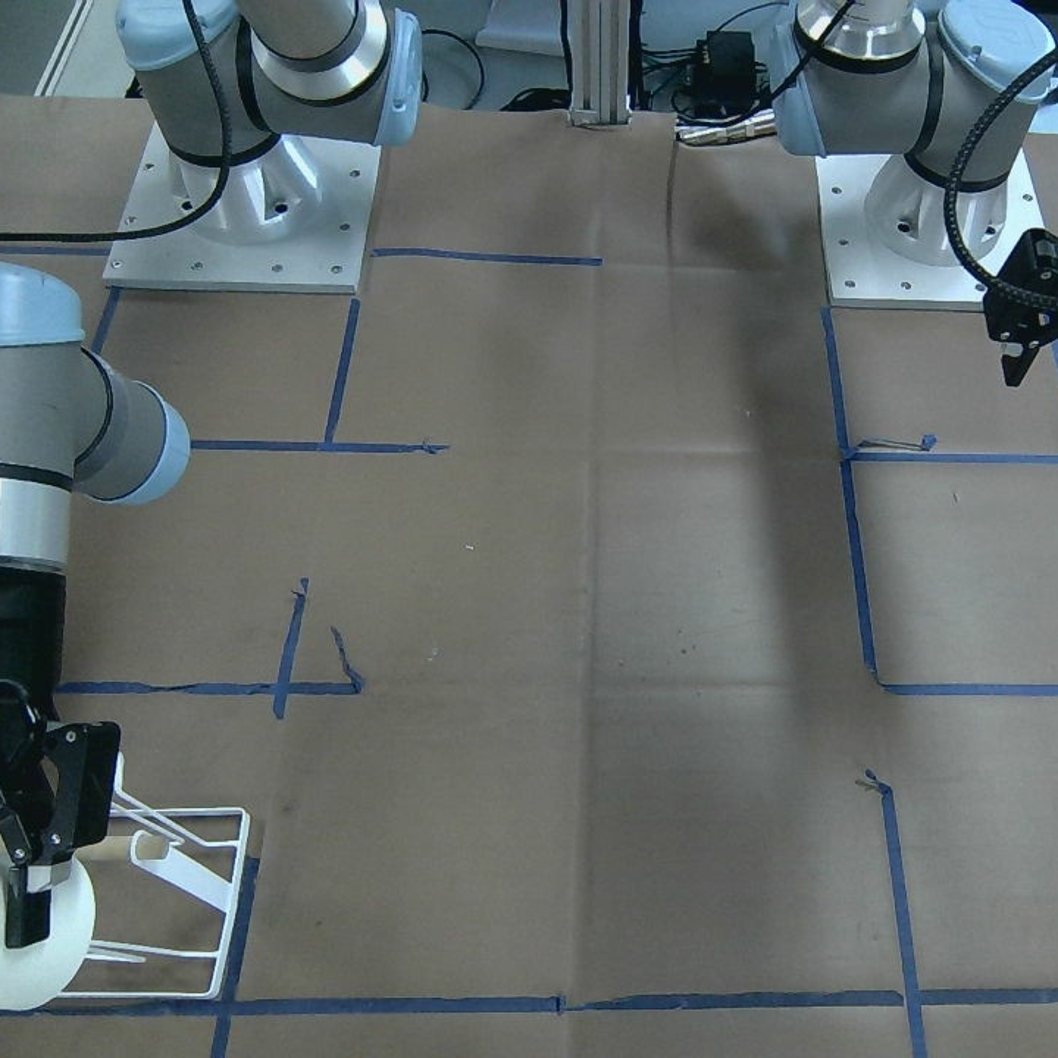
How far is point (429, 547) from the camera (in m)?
0.913
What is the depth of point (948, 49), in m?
0.933
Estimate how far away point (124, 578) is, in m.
0.884
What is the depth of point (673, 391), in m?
1.014
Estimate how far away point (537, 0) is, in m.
2.352
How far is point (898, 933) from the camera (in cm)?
77.0
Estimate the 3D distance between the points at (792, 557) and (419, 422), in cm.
37.9
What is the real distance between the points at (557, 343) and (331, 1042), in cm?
64.7
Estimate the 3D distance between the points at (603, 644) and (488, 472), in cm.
20.6
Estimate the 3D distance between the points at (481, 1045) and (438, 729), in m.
0.236
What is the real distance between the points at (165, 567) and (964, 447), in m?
0.744
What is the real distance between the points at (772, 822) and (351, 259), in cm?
70.8
